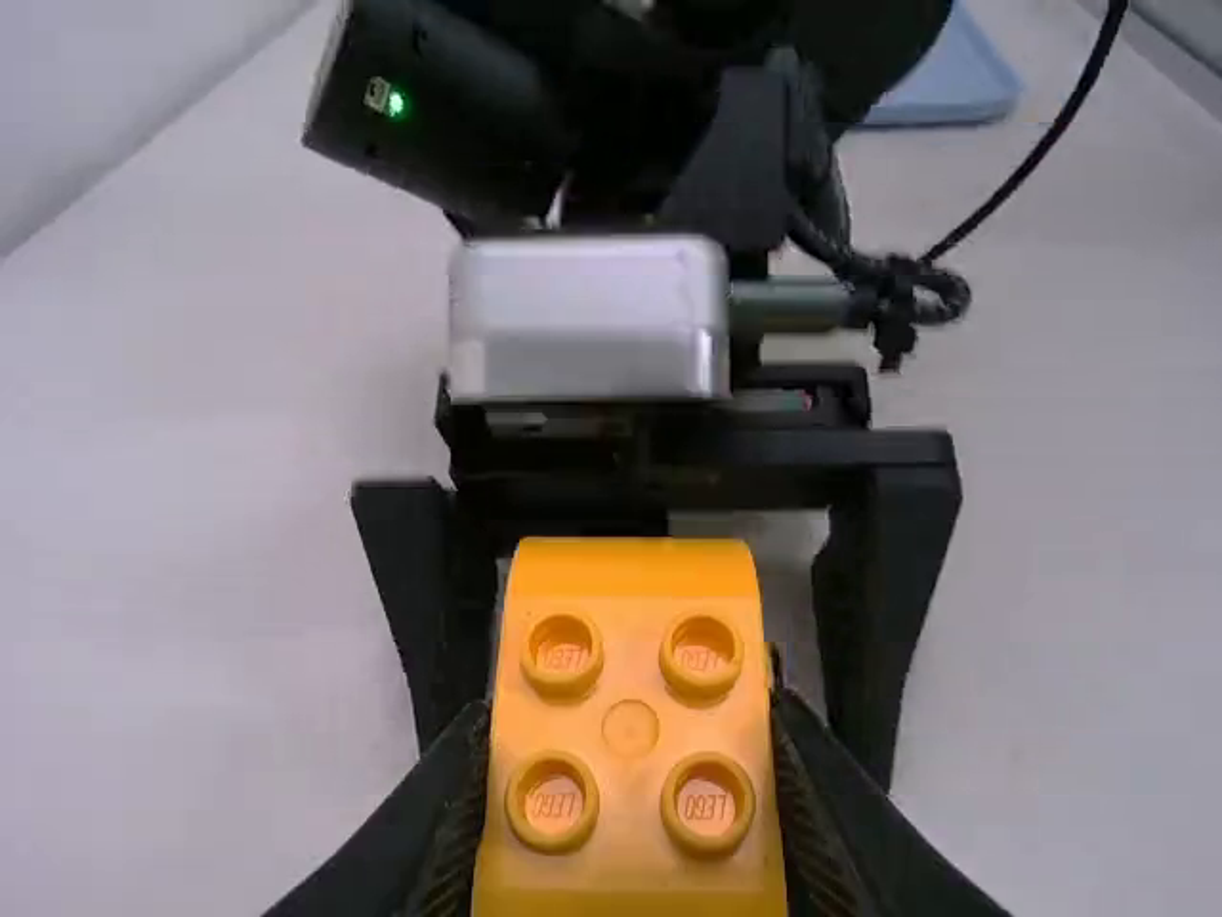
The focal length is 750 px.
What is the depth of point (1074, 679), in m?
0.194
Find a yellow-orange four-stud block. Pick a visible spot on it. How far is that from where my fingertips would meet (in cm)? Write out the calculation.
Where the fingertips would meet: pixel (631, 736), depth: about 9.5 cm
Yellow-orange four-stud block: pixel (631, 841), depth: about 7.7 cm
Ahead = object depth - fingertip depth = 7.7 - 9.5 = -1.8 cm
Right of the fingertips: about 0.0 cm
Down from the fingertips: about 0.5 cm
Distance = sqrt(ahead^2 + right^2 + down^2) = sqrt((-1.8)^2 + 0.0^2 + 0.5^2) = 1.9 cm
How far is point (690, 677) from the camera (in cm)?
8.3
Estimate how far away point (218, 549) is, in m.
0.247
